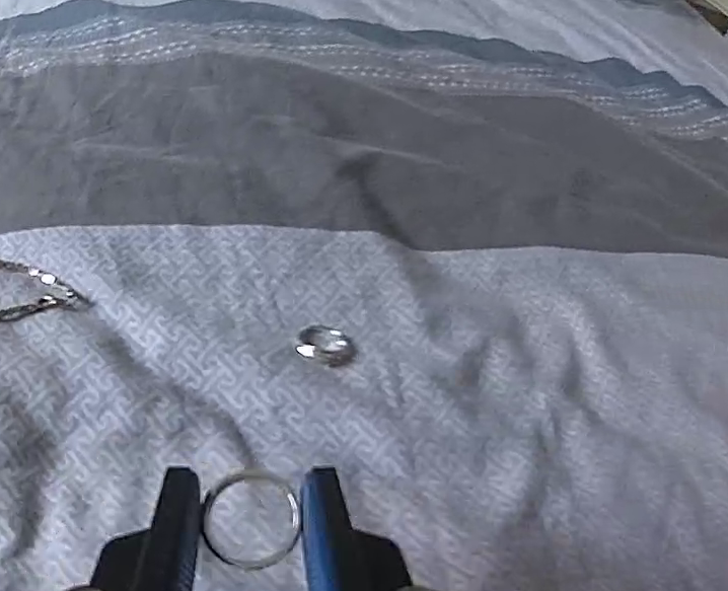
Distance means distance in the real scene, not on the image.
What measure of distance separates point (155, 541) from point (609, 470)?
0.606ft

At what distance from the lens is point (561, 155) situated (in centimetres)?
36.4

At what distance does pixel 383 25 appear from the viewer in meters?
0.455

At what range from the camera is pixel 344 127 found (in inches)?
12.92

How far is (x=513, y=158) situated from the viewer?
34.6 centimetres

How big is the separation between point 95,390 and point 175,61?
0.235 metres

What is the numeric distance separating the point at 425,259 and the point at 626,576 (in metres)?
0.155

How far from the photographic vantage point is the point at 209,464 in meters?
0.184

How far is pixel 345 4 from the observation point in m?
0.476

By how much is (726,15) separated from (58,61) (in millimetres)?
1867

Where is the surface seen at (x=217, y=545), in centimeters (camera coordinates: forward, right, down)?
(16.7, -4.1, 7.3)

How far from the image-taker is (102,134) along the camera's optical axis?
28.6cm

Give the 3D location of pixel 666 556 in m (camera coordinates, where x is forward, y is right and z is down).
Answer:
(0.198, 0.117, 0.093)

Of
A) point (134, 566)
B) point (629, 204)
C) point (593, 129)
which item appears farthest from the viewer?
point (593, 129)

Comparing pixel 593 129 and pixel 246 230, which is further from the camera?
pixel 593 129

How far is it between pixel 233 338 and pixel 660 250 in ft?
0.777

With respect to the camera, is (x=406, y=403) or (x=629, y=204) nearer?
(x=406, y=403)

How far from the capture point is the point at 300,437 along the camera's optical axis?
0.654 feet

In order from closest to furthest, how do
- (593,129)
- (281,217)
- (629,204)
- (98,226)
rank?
(98,226) < (281,217) < (629,204) < (593,129)

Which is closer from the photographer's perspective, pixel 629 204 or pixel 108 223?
pixel 108 223

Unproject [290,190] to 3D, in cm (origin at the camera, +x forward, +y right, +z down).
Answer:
(27.9, -3.3, -4.8)

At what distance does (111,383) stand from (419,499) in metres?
0.109

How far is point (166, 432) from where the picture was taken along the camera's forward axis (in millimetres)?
188
